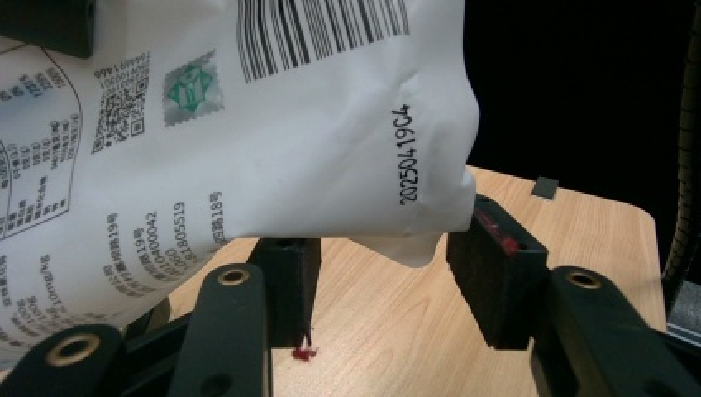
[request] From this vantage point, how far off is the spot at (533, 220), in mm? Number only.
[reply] 326
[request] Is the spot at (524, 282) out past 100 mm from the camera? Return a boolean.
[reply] false
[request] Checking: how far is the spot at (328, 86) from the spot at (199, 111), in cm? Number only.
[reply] 3.1
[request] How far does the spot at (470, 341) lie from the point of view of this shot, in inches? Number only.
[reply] 8.4
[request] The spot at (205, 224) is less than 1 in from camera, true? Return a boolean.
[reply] false
